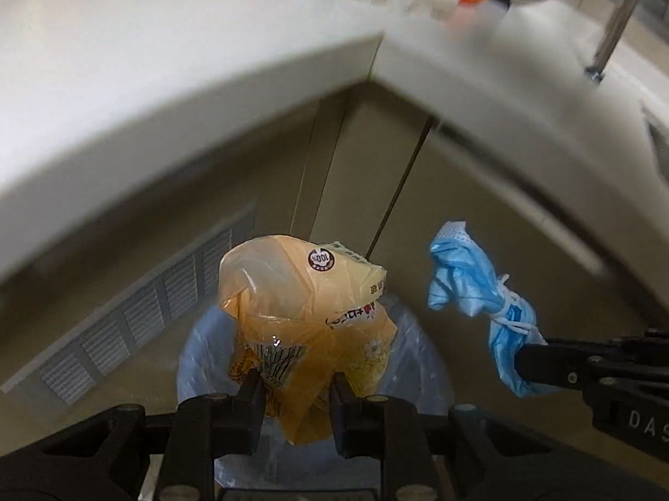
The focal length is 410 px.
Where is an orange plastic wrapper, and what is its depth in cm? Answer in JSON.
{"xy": [310, 316], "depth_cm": 15.0}
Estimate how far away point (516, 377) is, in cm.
19.1
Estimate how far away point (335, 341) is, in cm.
15.1
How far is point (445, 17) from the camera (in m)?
0.30
